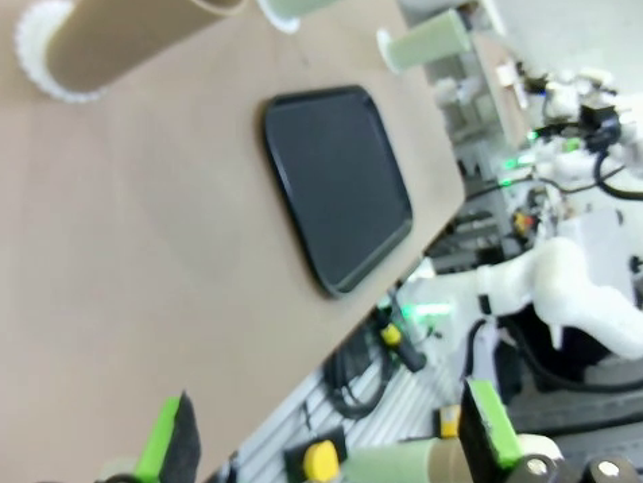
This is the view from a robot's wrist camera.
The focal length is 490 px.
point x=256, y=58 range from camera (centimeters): 65.9
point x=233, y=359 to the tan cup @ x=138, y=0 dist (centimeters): 34.2
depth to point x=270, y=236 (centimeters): 58.7
